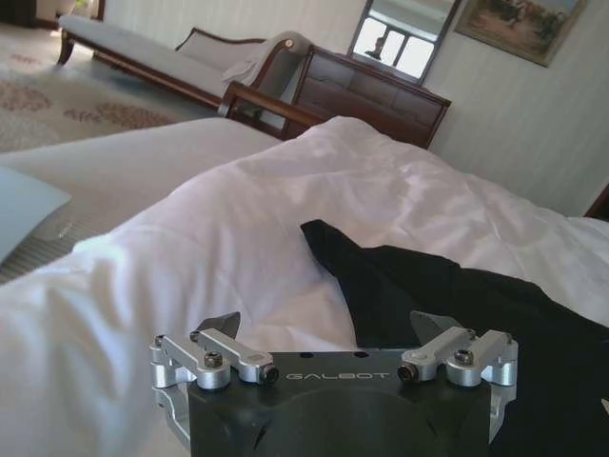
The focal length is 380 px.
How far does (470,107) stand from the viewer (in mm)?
3203

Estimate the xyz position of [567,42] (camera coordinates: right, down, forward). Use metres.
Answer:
(2.036, -1.492, 2.903)

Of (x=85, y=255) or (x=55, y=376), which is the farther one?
(x=85, y=255)

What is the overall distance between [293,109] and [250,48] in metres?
2.024

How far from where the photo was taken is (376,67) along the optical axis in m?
3.186

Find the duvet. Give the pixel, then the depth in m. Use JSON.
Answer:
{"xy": [238, 218], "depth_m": 0.339}

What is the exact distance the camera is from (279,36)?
8.784 feet

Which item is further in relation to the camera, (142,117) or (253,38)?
(253,38)

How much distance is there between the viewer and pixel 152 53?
291.9 centimetres

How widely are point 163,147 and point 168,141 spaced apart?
65 mm

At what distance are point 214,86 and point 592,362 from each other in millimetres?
2954

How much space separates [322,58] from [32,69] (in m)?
2.121

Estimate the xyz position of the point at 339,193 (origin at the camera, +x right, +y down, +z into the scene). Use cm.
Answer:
(5.2, -6.3, 59.6)

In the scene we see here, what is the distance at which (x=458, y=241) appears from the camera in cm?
62.3

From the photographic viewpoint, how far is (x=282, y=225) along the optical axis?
1.277ft

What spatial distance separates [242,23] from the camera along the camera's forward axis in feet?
10.960

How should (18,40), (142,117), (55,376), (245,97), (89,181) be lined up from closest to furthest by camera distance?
(55,376)
(89,181)
(245,97)
(142,117)
(18,40)

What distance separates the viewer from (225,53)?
329.6 cm
